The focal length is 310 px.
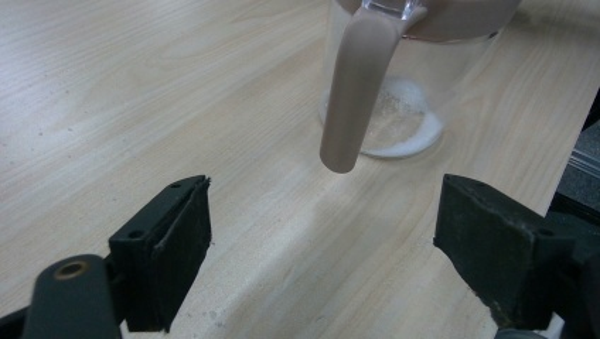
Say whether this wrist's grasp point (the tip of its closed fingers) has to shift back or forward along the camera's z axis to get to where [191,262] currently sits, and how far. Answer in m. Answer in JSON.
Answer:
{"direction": "back", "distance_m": 0.030}

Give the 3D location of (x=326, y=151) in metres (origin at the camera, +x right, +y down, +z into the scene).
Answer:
(0.012, -0.008, 0.137)

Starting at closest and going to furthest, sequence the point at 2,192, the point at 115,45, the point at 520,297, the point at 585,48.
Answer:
the point at 520,297, the point at 2,192, the point at 115,45, the point at 585,48

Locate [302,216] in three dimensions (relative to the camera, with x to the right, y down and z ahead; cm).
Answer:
(0.1, 2.4, 15.5)

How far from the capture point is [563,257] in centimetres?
6.3

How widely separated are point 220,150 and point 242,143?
14 millimetres

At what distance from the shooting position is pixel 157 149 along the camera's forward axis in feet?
0.572

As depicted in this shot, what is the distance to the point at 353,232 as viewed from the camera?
0.495 ft

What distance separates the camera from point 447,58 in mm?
130

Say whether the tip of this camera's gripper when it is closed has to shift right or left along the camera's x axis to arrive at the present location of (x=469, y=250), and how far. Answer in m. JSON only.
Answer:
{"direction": "right", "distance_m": 0.036}

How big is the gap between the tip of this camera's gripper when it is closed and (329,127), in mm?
29

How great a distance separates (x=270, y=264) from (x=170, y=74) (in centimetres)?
15.4

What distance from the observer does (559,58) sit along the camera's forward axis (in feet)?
0.842

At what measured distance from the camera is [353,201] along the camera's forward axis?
0.162m

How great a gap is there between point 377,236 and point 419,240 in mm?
21

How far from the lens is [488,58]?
25.0cm

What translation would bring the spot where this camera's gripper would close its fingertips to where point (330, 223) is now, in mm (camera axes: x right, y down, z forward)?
(5, 20, 40)

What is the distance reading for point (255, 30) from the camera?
0.254 metres

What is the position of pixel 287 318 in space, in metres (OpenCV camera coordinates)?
(-0.005, 0.061, 0.126)

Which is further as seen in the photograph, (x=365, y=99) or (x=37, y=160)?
(x=37, y=160)

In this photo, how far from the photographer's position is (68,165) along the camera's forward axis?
164mm

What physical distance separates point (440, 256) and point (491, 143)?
9.2cm

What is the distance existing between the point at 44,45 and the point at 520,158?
33.6cm

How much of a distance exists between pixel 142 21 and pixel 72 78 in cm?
7.9

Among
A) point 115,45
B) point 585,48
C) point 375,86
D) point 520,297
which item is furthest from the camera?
point 585,48

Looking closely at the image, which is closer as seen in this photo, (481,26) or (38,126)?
(481,26)

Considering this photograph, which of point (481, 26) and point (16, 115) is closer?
point (481, 26)
